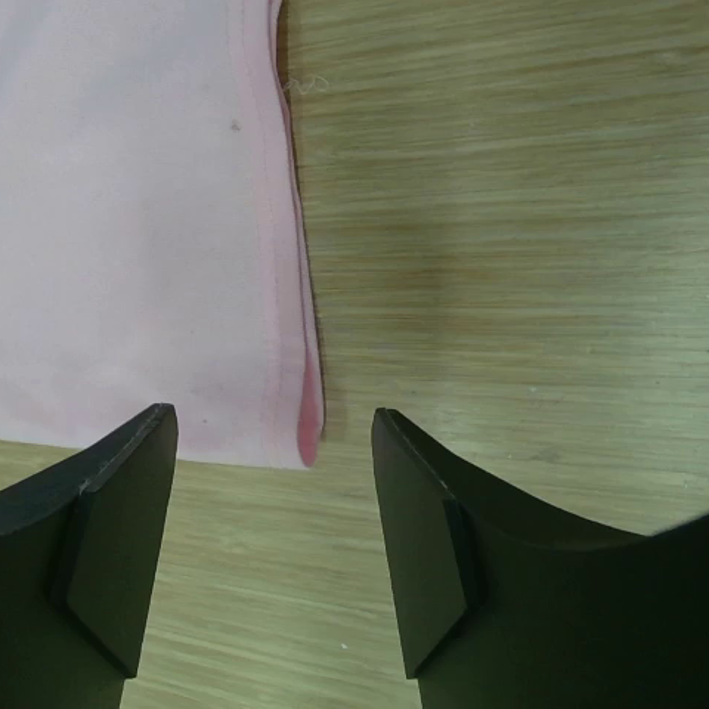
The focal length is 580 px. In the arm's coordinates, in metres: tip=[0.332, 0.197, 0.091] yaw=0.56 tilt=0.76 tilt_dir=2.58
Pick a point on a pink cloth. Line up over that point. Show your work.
Pink cloth: at (53, 225)
Spot straight below the gripper: (351, 362)
Error right in the picture: about -0.134 m
Error up in the picture: about 0.051 m
Picture right, in the arm's axes = (cos(yaw), sin(yaw)) = (cos(0.56), sin(0.56)) = (0.847, 0.531)
Picture up, in the arm's axes = (-sin(yaw), cos(yaw)) = (-0.531, 0.847)
Move = error right * picture right + error up * picture up = -0.134 * (0.847, 0.531) + 0.051 * (-0.531, 0.847) = (-0.141, -0.028) m
Goal = tip + move = (0.332, 0.197) + (-0.141, -0.028) = (0.191, 0.169) m
Length of the move = sqrt((-0.141)^2 + (-0.028)^2) = 0.144 m
Lined up already (within 0.02 m)? 0.144 >= 0.02, so no
